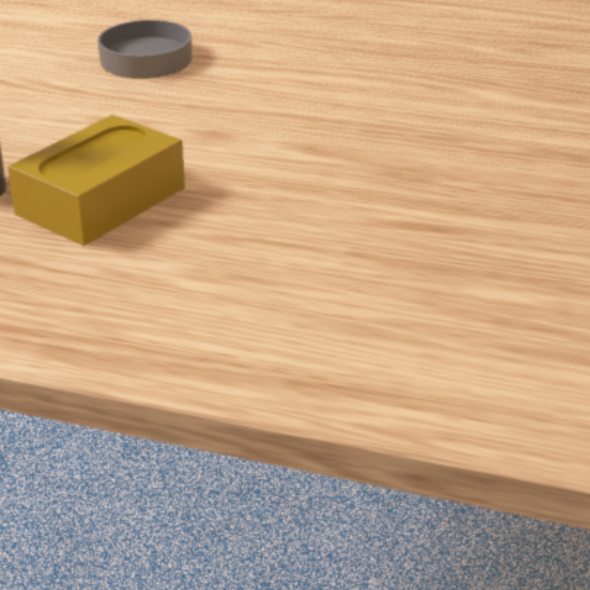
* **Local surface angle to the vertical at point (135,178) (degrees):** 0
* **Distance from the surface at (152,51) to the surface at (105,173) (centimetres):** 31
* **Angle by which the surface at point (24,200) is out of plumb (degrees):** 0
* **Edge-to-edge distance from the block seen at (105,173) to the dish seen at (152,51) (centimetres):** 16
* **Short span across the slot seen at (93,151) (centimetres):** 4
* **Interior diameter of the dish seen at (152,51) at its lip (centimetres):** 8
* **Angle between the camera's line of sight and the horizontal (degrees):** 34
